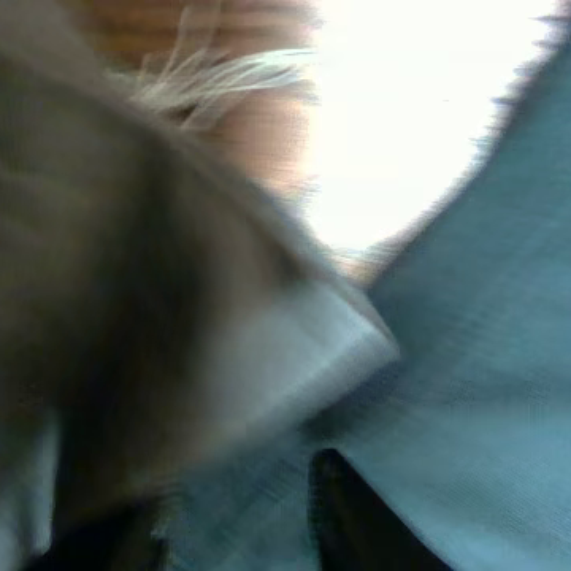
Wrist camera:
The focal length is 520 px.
The grey garment near (551, 436): how far in front of the fingers, along the direction the hand points in centimetres? Leave out the unit.
1.2
Operator question: how far should I jog the arm left/right and up/down to center on the cloth near (46, 314) in centimetres? Leave out the unit. Use signs: + is right and up.
(-3.5, 2.7)
How far does the grey garment near (551, 436) sit to either side of the jaws in centimetres? Leave out the unit. Positive means right.
6.4
Distance the end effector must still advance to draw level with the cloth near (46, 314) in centimetres? Leave out the unit.
1.0
